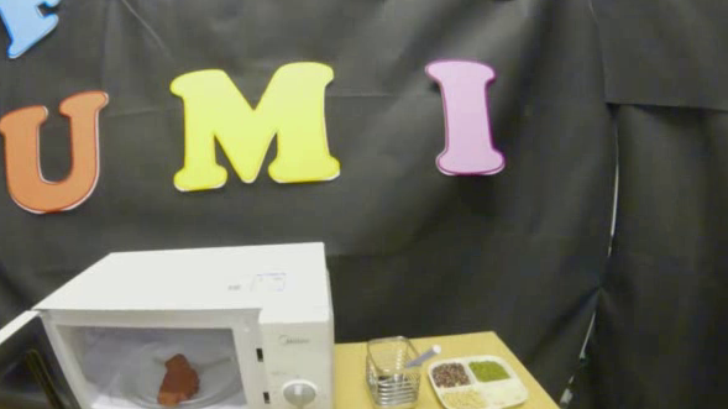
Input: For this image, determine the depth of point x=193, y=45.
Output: Approximately 0.778 meters.
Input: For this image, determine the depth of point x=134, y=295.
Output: Approximately 0.460 meters.
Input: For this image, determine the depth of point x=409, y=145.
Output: Approximately 0.889 meters.
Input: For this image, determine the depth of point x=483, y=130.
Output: Approximately 0.907 meters.
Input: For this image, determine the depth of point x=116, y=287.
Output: Approximately 0.495 meters.
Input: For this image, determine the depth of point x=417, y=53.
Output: Approximately 0.886 meters.
